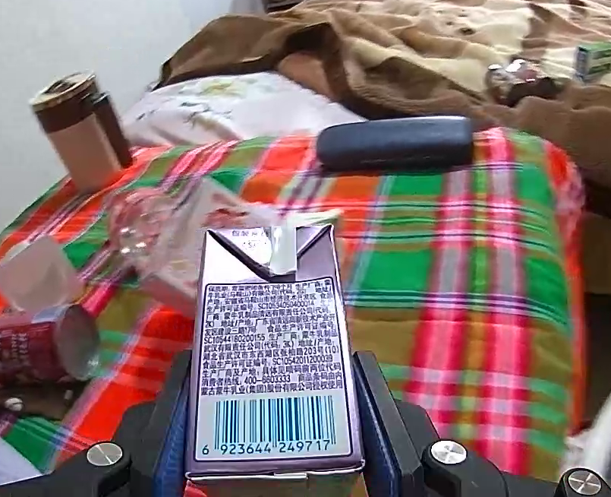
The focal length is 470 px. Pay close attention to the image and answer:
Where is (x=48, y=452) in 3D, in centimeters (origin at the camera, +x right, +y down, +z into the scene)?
(-15.0, 12.1, 22.7)

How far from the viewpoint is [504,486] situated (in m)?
0.068

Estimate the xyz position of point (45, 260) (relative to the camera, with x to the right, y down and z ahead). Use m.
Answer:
(-0.202, 0.009, 0.324)

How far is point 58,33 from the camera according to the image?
1.246 meters

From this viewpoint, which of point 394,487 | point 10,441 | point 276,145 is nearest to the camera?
point 394,487

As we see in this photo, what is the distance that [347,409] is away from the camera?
93mm

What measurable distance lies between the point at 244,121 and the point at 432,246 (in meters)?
0.505

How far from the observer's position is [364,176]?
1.306 feet

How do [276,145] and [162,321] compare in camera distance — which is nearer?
[162,321]

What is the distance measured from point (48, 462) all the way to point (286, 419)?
213 millimetres

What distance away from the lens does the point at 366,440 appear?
9.2 cm

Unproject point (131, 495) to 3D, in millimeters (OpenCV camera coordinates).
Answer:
(-29, 43, 69)

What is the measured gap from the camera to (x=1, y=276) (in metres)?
0.304

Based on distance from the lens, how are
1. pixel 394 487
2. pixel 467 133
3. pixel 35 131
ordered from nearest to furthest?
pixel 394 487, pixel 467 133, pixel 35 131

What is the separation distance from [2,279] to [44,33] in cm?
127.3

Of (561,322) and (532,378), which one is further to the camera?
(561,322)

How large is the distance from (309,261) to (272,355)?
28 mm

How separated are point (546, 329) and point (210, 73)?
2.842ft

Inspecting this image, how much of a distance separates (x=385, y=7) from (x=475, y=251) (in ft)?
3.536

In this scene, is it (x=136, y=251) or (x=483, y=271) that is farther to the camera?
(x=136, y=251)

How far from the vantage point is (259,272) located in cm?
11.8

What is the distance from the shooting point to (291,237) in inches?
4.93

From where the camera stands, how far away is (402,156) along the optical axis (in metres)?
0.391
